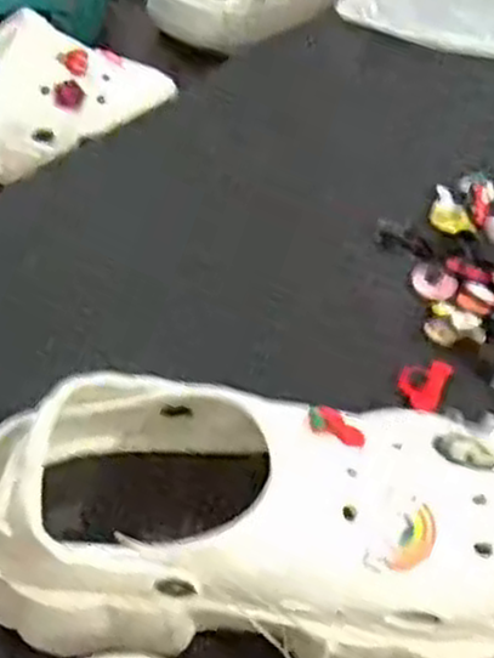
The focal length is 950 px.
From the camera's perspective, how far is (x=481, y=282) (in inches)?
22.72

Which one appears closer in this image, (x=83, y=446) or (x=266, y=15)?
(x=83, y=446)

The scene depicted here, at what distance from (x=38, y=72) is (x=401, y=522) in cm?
52.9

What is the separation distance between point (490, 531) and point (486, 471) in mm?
30

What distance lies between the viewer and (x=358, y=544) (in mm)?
355

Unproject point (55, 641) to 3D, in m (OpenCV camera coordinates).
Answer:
(-0.080, 0.131, 0.388)

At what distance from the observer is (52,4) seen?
2.943ft

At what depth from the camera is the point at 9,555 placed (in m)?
0.38

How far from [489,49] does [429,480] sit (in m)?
0.48

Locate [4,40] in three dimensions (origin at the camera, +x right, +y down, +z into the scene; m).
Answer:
(-0.196, -0.232, 0.772)

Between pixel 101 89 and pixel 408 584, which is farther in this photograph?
pixel 101 89

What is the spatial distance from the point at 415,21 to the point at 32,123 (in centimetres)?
31.0

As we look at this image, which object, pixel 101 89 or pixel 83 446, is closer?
pixel 83 446

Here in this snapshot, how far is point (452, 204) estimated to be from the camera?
0.63 metres

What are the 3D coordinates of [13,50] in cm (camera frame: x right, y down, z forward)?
(-18.4, -21.9, 75.3)

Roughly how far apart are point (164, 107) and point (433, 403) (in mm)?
341

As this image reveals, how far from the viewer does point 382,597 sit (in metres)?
0.36

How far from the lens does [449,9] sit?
78.3 cm

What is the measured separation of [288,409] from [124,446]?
0.09 meters

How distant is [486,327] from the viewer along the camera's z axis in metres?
0.55

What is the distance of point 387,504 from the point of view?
372mm

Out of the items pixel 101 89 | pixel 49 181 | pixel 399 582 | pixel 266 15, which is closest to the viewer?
pixel 399 582

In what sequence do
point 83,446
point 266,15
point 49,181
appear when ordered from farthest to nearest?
1. point 266,15
2. point 49,181
3. point 83,446
